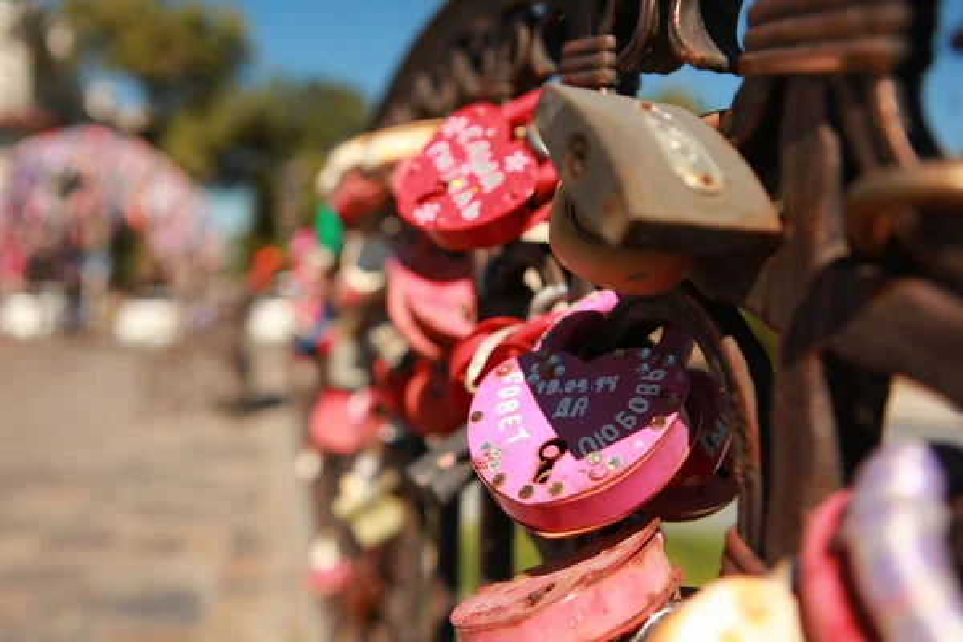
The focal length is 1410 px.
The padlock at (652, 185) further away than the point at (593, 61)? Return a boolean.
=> False
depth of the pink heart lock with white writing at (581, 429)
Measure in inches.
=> About 16.9 inches.
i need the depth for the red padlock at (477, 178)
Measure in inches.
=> Estimated at 21.3 inches.
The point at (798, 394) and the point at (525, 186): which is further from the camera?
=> The point at (525, 186), I'd say.
